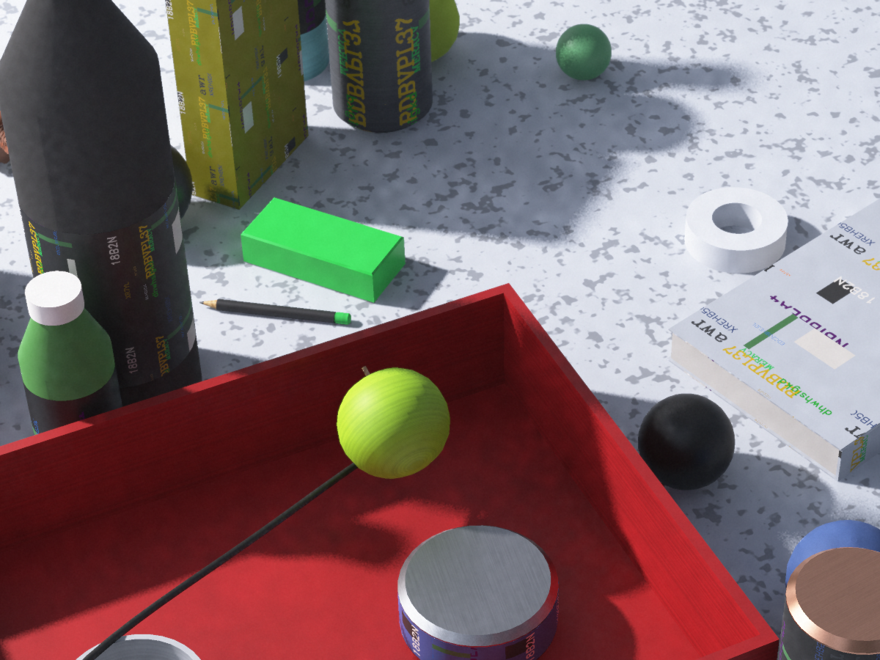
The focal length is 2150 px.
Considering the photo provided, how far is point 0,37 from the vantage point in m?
1.598

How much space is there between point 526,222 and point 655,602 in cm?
33.9

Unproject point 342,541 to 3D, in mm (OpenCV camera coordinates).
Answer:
(-54, 118, 1205)

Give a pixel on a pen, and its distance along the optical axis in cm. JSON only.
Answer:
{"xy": [279, 311], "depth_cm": 134.8}

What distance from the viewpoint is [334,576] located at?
3.889ft

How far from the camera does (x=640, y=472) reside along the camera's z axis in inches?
44.82

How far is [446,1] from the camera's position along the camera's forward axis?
5.013 ft

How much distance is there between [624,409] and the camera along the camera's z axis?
1.283 m

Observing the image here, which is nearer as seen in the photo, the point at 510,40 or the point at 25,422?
the point at 25,422

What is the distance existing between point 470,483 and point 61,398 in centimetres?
23.8

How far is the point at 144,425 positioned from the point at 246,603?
11.4 centimetres

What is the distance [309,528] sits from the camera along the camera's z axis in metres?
1.213

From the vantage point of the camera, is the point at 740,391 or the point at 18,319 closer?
the point at 740,391

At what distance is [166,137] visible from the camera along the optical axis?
117.9 cm

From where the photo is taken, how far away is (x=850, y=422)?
123.4cm

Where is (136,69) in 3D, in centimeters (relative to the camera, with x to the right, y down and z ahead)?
(-16.0, -13.7, 113.5)

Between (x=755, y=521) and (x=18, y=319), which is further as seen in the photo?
(x=18, y=319)

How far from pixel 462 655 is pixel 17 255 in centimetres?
46.5
